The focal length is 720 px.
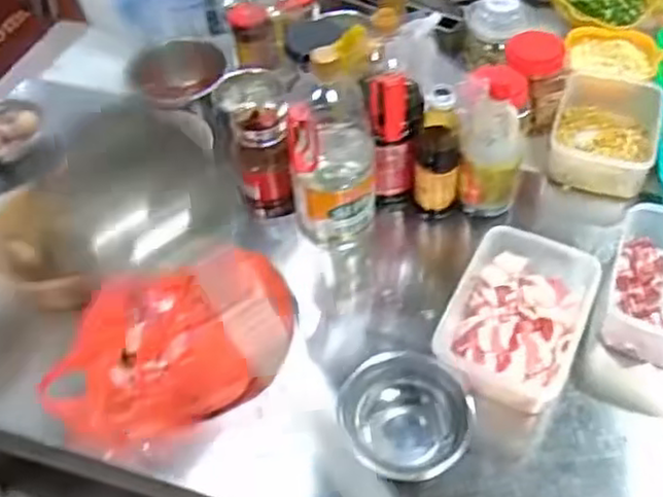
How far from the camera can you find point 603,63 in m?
1.189

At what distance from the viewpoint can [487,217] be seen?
3.491ft

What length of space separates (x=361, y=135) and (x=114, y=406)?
1.430 ft

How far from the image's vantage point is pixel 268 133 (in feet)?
3.115

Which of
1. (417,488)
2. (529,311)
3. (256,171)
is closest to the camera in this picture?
(417,488)

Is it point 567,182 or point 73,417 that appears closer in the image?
point 73,417

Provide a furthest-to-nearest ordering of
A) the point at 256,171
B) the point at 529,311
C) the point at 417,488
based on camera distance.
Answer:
the point at 256,171 → the point at 529,311 → the point at 417,488

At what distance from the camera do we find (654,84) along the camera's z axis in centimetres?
106.4

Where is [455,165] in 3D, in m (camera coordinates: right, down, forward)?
(0.167, -0.113, 0.962)

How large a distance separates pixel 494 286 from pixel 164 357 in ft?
1.376

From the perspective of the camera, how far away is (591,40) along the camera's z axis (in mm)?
1180

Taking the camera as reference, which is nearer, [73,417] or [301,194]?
[73,417]

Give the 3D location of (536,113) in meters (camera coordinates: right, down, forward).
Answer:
(0.314, -0.206, 1.086)

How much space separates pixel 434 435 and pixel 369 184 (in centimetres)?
33.1

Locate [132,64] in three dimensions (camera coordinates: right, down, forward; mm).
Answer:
(-323, -300, 1166)

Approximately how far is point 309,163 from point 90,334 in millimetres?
337

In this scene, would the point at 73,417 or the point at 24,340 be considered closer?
the point at 73,417

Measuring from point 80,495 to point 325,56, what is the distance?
0.932 m

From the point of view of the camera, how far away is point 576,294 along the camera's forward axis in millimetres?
886

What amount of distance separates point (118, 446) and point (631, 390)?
2.039ft

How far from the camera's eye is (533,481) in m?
0.788

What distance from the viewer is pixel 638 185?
1009 millimetres

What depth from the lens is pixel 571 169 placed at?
1038 mm
